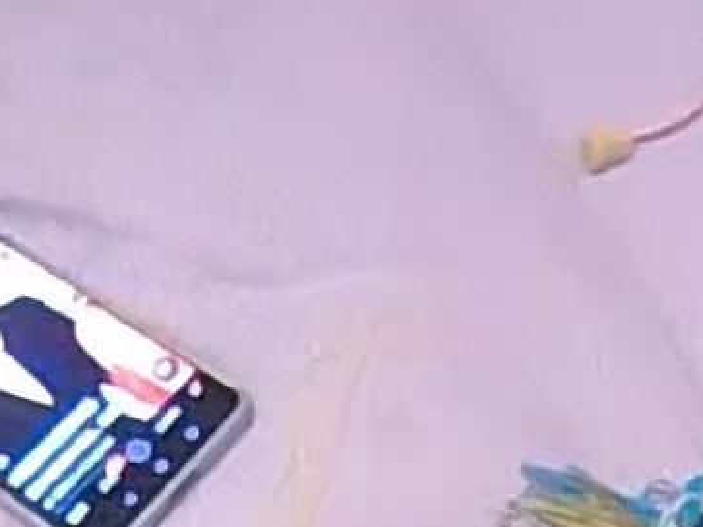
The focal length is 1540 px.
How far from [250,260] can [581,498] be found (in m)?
0.15

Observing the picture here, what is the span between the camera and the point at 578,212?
56.4cm

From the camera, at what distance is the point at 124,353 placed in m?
0.50

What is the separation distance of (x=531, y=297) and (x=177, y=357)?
0.13 meters

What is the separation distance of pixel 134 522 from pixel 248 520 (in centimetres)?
3.5

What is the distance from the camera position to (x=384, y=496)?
19.08 inches

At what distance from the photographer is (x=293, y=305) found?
0.53m

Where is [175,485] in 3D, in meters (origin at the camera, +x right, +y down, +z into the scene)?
(-0.055, 0.069, 0.476)

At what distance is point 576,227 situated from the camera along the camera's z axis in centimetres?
56.0

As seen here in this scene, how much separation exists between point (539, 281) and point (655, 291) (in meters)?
0.04

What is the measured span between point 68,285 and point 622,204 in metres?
0.20

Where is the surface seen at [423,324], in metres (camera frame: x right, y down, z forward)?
(0.024, 0.021, 0.533)

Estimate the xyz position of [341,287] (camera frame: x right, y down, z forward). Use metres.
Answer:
(-0.004, 0.008, 0.538)

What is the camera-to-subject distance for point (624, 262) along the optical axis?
1.810ft

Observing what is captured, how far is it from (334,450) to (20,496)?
10.0cm

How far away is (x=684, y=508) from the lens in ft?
1.55

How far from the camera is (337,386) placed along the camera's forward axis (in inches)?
20.10

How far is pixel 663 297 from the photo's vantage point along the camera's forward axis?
0.55 meters
